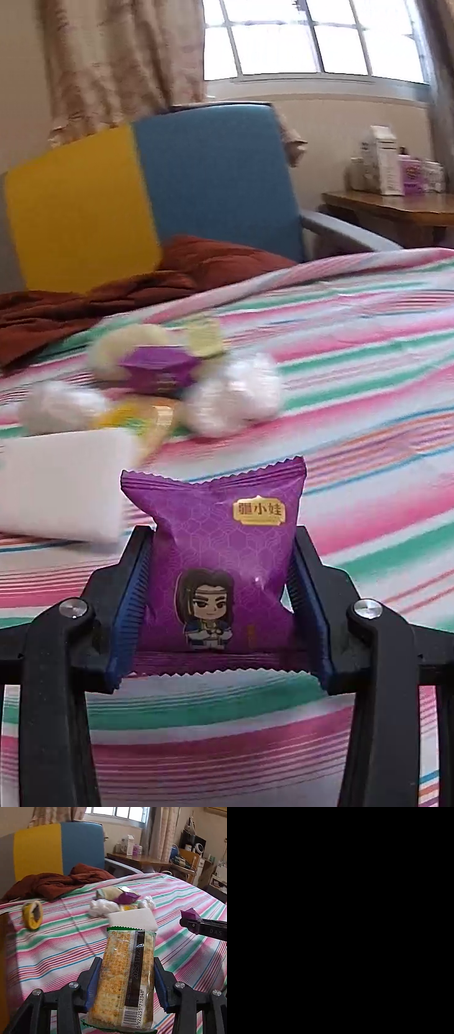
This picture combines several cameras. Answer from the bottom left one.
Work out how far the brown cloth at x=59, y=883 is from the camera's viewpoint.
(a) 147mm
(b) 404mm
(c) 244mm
b
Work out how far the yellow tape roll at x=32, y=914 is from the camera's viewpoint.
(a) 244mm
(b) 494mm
a
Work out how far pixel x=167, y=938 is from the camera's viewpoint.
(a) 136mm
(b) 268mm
b
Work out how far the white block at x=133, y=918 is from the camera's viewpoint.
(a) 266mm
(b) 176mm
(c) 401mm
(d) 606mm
a
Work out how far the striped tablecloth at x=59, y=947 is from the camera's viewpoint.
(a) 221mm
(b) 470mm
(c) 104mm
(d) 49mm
a
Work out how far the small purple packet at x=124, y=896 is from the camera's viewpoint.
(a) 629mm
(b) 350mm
b
